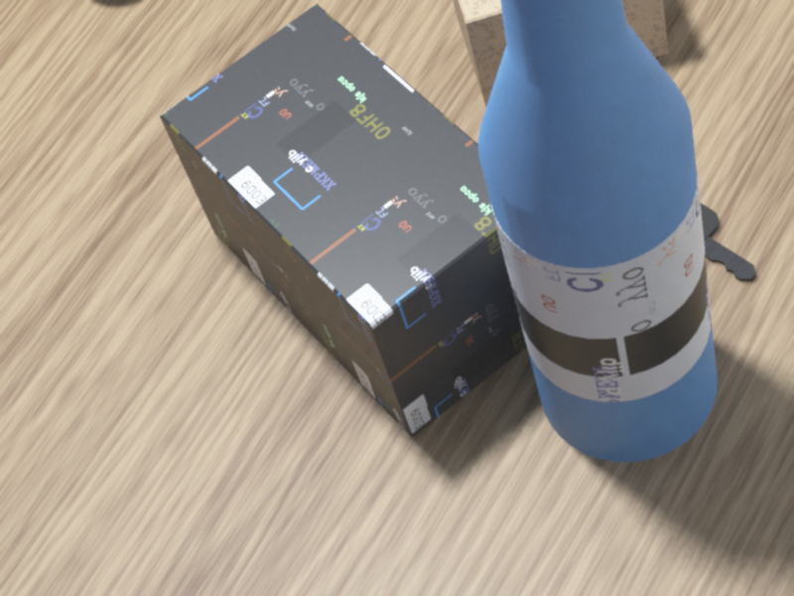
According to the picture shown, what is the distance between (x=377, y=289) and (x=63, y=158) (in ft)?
0.674

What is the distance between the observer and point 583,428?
61.0 centimetres

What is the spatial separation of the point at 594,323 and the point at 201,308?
0.621 ft

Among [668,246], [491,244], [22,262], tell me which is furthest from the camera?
[22,262]

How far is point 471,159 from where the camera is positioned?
24.05 inches

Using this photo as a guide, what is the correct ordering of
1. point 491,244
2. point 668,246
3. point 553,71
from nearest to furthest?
point 553,71, point 668,246, point 491,244

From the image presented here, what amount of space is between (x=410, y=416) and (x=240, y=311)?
0.291 feet

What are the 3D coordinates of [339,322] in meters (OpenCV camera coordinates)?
(-0.019, 0.008, 0.617)

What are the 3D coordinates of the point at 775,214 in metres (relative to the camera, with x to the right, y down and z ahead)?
(0.134, -0.030, 0.664)

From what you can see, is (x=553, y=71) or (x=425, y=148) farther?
(x=425, y=148)

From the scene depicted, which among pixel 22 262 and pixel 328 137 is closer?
pixel 328 137

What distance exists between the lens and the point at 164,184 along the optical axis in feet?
2.380

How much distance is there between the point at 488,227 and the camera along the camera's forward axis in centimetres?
59.4

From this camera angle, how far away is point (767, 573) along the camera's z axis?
590mm

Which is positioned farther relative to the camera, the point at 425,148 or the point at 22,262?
the point at 22,262

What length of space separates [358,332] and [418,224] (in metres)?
0.039

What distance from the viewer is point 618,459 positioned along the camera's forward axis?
0.620 meters

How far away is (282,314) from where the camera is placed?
68.1 cm

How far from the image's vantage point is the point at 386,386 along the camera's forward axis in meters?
0.621

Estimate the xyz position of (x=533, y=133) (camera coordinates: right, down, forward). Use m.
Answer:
(0.036, -0.044, 0.497)

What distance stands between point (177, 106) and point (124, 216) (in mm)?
85

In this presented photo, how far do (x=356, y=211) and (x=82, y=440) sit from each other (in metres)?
0.139

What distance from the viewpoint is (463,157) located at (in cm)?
61.2
